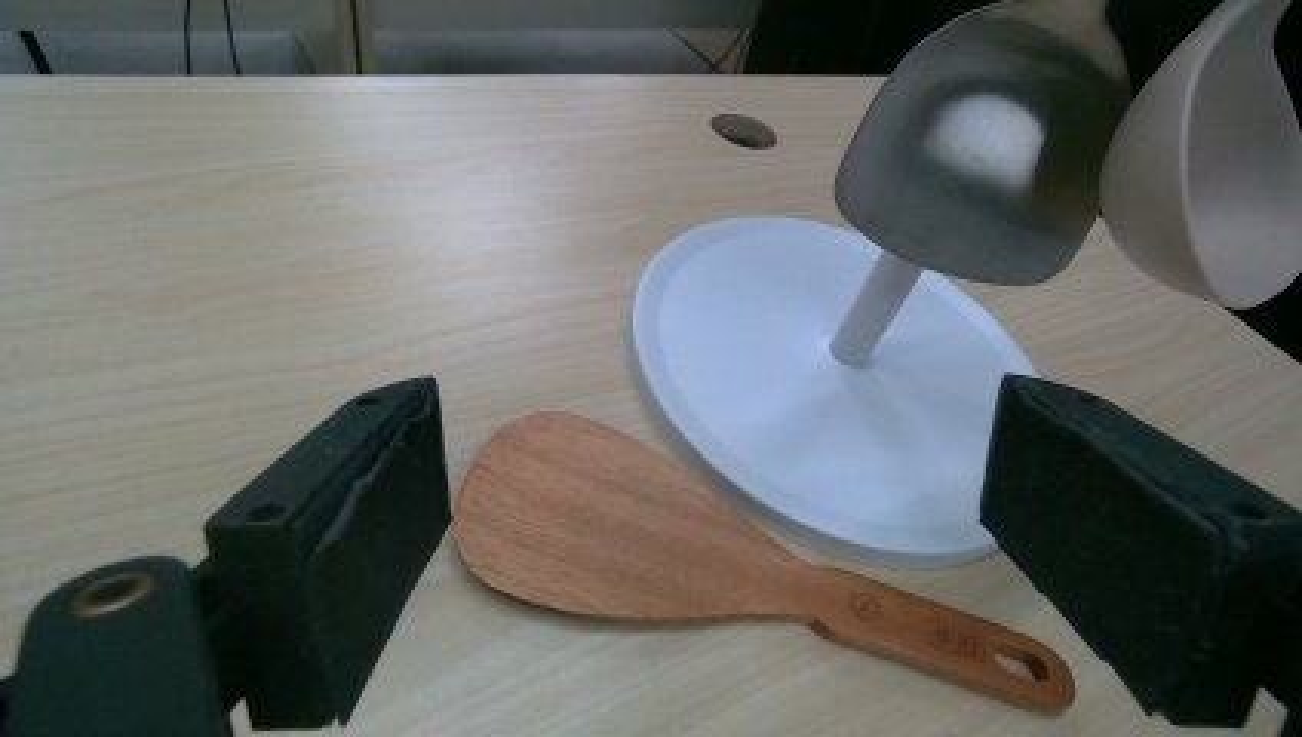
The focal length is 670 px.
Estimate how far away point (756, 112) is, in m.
0.489
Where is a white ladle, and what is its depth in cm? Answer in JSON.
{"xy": [1205, 164], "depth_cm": 16.9}
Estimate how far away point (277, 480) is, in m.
0.068
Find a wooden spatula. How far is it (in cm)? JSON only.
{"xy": [594, 532], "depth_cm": 22.6}
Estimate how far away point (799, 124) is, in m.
0.491
